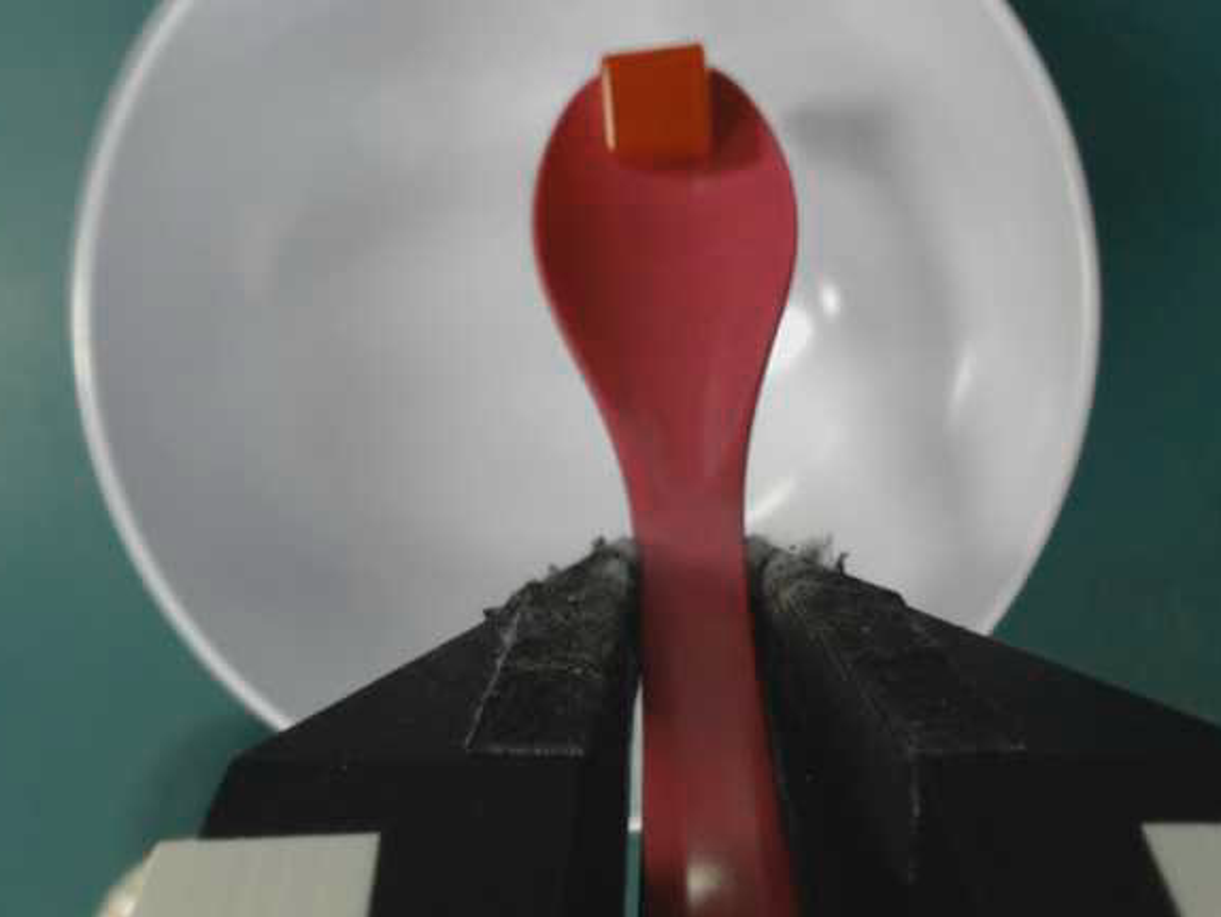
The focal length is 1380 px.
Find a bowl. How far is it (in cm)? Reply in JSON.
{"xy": [324, 384], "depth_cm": 25.0}
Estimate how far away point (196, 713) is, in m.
0.287
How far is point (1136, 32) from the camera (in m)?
0.251
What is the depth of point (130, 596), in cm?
28.7
